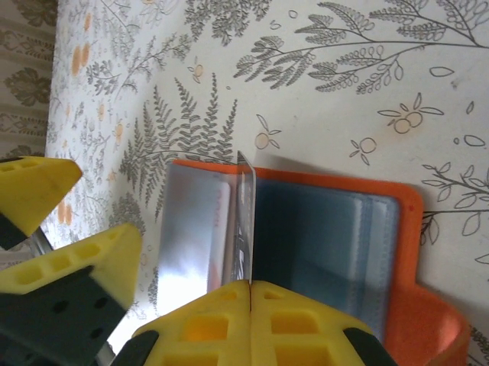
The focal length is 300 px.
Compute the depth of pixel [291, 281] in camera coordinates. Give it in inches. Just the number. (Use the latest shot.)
4.7
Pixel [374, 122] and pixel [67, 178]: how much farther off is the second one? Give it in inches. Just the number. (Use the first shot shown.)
4.6
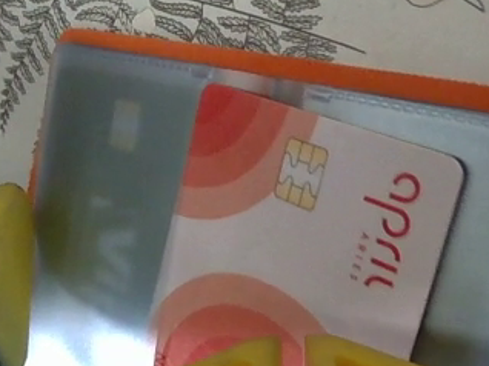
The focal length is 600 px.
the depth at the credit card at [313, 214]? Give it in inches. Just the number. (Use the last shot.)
4.5
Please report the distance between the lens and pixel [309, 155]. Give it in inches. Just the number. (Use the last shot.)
4.5
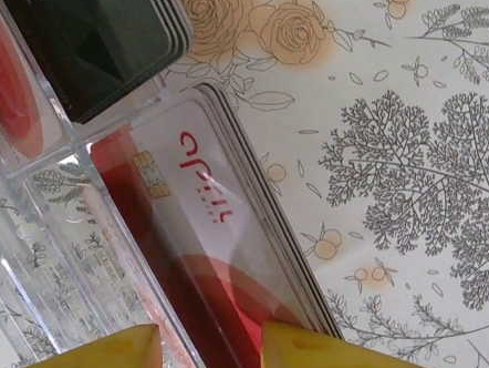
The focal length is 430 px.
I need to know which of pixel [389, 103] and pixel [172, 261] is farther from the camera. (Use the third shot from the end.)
pixel [172, 261]
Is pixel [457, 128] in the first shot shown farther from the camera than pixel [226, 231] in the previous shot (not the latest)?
No
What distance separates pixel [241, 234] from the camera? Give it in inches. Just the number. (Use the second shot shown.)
4.9
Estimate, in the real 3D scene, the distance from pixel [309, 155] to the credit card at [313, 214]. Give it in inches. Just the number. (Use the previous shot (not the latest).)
0.4
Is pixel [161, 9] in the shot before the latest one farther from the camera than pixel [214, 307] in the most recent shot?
Yes
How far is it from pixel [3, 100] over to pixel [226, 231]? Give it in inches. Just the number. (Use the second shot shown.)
3.4
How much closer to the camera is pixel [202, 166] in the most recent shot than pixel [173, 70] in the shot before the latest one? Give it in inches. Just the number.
2.0
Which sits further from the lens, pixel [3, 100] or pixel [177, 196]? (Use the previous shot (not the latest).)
pixel [3, 100]
